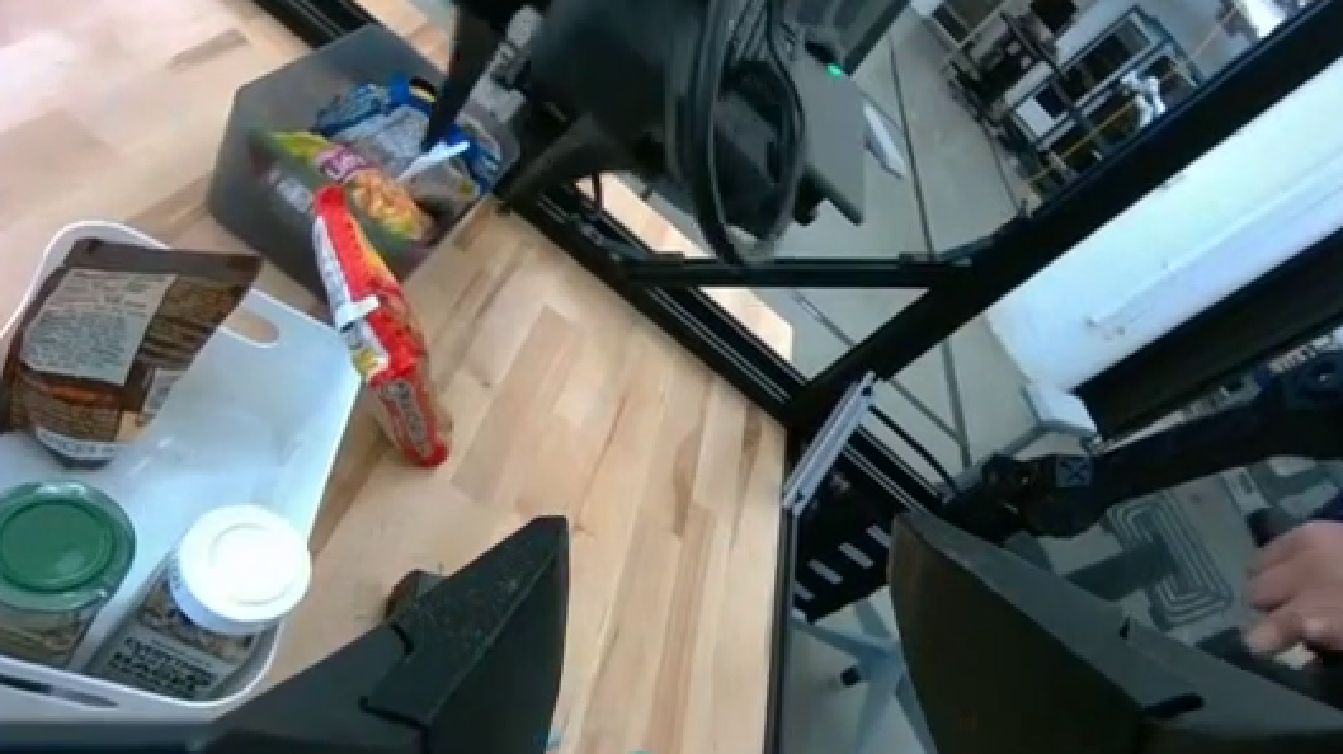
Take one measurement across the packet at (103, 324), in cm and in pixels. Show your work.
Actual size: about 7.2 cm
Edge pixels: (44, 280), (176, 379)
Size in pixels = sqrt((176 - 44)^2 + (379 - 280)^2) = 165 px
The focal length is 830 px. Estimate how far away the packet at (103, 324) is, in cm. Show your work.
Distance from the camera = focal length * actual size / size in pixels = 830 * 7.2 / 165 = 36.2 cm
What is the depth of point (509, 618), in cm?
7.6
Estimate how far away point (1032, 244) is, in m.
0.665
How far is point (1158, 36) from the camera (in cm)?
455.2
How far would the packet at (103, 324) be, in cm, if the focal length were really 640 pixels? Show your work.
Distance from the camera = focal length * actual size / size in pixels = 640 * 7.2 / 165 = 27.9 cm
